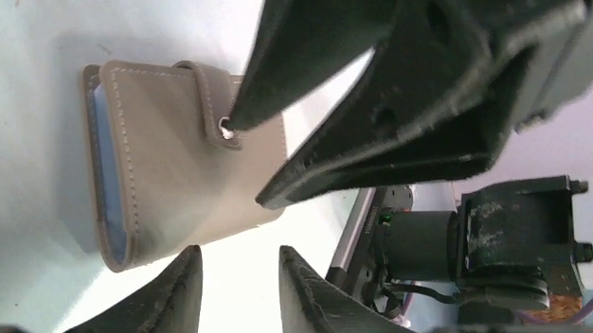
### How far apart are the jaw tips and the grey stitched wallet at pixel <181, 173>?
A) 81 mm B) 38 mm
B)

